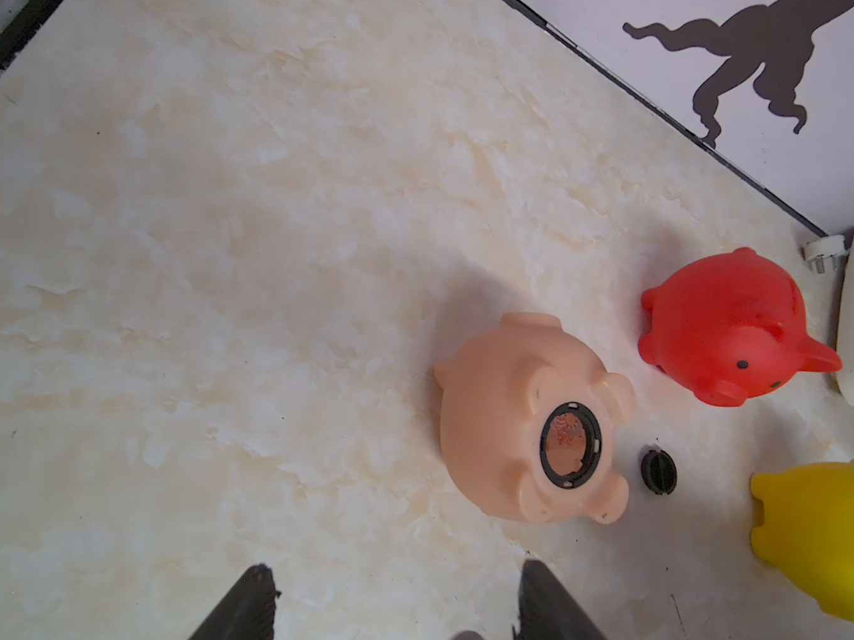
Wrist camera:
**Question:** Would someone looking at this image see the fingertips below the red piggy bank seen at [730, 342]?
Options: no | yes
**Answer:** yes

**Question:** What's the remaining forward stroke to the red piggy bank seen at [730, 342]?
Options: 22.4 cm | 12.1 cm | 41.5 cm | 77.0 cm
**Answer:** 22.4 cm

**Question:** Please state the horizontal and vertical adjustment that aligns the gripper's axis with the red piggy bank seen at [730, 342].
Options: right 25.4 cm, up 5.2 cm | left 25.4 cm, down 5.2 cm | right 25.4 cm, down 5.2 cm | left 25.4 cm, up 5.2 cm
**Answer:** right 25.4 cm, down 5.2 cm

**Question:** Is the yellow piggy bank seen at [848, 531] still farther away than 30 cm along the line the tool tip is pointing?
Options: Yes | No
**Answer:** No

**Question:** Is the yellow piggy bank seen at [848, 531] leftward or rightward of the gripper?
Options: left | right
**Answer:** right

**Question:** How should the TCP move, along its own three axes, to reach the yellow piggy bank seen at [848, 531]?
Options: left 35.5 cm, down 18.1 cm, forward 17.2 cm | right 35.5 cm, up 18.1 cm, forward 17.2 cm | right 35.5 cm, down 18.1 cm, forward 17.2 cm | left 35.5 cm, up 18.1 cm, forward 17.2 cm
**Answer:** right 35.5 cm, down 18.1 cm, forward 17.2 cm

